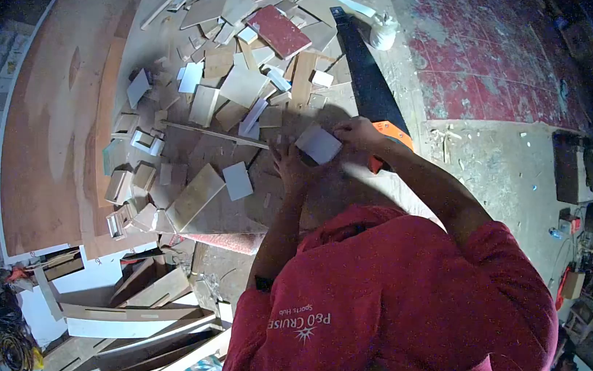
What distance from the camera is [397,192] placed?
52.5 cm

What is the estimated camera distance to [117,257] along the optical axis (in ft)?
3.52

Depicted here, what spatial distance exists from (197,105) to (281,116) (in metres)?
0.25

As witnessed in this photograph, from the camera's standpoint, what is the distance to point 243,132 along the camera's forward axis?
57.0 cm

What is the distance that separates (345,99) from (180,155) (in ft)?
1.65

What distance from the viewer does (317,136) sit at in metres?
0.53

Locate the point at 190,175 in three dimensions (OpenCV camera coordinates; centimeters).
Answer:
(-31.5, -3.3, 61.3)

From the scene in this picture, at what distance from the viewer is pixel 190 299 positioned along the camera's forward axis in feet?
4.56

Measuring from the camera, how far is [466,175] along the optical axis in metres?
1.11

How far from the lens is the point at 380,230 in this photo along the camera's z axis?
1.033 feet

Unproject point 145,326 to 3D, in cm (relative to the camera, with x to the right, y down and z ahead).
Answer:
(-104.9, 94.4, 104.8)

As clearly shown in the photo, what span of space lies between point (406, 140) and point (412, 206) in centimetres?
16.7

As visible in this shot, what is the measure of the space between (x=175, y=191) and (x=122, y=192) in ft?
0.73

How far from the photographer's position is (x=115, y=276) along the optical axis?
109.0cm

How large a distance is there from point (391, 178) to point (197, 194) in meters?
0.53

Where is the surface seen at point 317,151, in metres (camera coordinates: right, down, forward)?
(0.050, -0.080, 0.527)

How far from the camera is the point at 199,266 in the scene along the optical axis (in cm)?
144.5
